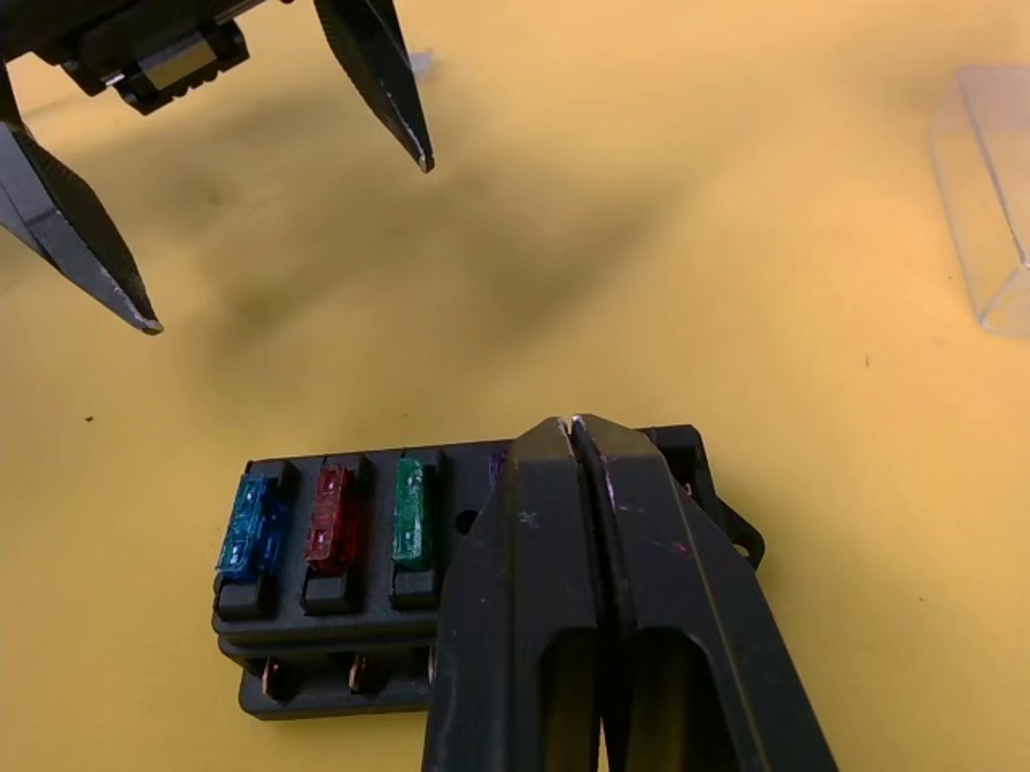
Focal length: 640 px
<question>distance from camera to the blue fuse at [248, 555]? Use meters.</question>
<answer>About 0.110 m.</answer>
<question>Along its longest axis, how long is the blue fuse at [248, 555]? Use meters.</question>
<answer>About 0.020 m.</answer>
